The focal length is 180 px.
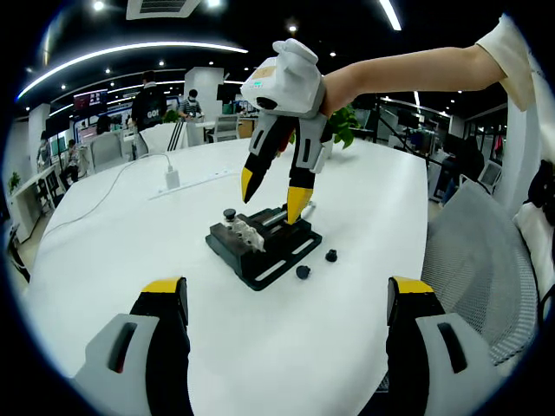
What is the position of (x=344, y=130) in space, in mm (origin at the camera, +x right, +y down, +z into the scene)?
(262, -312, 733)

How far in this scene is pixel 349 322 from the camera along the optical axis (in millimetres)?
168

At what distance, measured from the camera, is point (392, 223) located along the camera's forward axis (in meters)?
0.364

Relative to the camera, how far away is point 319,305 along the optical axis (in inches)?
7.56

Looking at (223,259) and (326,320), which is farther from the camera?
(223,259)

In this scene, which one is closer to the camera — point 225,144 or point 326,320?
point 326,320

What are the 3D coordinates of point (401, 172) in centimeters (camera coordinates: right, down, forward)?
(57.9, -14.3, 77.0)

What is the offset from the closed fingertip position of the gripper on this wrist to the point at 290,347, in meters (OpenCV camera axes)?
(0.003, 0.090, 0.027)

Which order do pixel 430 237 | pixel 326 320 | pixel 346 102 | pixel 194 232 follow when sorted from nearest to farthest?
pixel 326 320 → pixel 346 102 → pixel 194 232 → pixel 430 237

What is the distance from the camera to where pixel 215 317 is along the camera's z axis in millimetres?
166

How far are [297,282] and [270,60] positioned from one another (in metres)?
0.262

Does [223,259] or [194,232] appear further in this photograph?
[194,232]

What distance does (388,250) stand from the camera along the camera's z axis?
28.4cm

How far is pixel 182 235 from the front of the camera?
28.8cm

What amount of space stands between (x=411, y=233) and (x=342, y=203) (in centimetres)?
18.5

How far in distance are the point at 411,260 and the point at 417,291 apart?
0.243m

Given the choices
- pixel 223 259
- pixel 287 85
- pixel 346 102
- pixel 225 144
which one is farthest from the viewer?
pixel 225 144

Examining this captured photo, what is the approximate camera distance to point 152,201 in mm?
384

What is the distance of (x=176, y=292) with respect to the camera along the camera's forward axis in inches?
3.05

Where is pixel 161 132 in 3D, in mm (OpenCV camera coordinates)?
(-774, -437, 905)

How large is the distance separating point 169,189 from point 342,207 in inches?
18.21

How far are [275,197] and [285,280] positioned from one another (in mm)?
246

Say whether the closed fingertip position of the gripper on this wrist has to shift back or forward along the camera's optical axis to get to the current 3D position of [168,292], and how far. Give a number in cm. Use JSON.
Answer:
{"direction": "back", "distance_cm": 4.1}

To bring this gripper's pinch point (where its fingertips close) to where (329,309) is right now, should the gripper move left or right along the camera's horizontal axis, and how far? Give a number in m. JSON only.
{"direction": "right", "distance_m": 0.050}

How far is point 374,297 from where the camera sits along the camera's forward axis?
7.80 inches

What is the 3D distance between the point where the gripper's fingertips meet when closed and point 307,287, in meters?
0.117

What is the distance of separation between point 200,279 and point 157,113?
98.36 inches
